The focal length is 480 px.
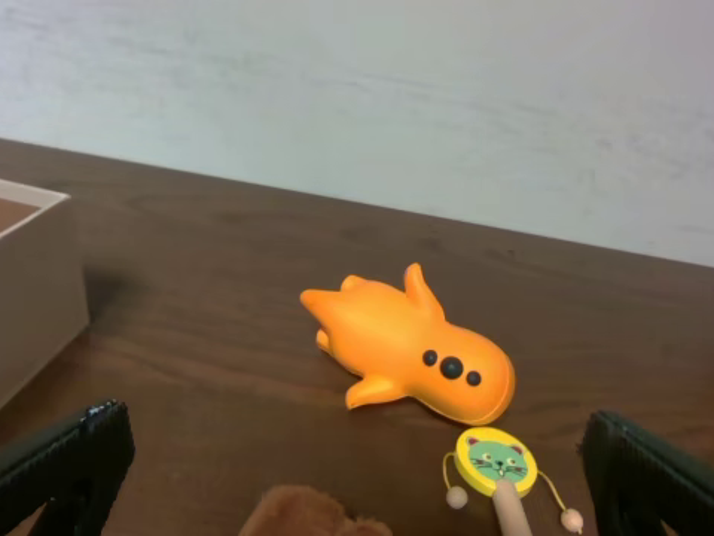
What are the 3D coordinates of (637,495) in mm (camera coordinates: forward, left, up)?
(80, -47, -38)

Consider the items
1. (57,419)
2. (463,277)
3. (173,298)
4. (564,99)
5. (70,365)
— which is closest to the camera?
(57,419)

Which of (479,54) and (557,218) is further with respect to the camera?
(557,218)

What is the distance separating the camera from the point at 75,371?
312mm

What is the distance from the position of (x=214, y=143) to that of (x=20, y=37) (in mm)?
241

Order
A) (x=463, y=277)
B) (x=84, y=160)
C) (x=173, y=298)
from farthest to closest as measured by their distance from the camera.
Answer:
(x=84, y=160)
(x=463, y=277)
(x=173, y=298)

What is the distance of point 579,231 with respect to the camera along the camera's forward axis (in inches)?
24.84

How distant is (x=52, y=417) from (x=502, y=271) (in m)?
0.426

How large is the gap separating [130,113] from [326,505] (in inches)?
21.31

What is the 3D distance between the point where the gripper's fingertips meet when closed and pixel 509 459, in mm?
238

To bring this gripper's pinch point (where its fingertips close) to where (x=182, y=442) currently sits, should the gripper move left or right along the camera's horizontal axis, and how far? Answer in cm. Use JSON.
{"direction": "left", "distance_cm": 10.2}

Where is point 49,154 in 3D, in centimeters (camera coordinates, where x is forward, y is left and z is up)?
(59.0, 38.1, 14.1)

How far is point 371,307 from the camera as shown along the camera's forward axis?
12.97 inches

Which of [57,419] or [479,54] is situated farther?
[479,54]

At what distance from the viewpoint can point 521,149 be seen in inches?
22.88

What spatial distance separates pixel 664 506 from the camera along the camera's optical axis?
2.89 inches

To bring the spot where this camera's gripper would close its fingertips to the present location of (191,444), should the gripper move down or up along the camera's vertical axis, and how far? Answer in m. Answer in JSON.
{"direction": "down", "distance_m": 0.069}

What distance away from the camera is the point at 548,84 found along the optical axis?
0.543m

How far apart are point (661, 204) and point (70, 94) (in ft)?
2.426

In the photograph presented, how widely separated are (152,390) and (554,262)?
17.82 inches

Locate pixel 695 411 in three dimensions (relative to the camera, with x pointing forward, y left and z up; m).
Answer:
(0.381, -0.268, -0.114)

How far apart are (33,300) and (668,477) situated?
1.038ft

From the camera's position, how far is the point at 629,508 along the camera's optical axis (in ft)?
0.275

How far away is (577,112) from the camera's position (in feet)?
1.826

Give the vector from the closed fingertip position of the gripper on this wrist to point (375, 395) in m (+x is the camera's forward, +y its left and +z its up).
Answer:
(0.224, -0.013, -0.049)

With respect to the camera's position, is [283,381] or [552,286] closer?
[283,381]

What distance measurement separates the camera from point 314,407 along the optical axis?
12.67 inches
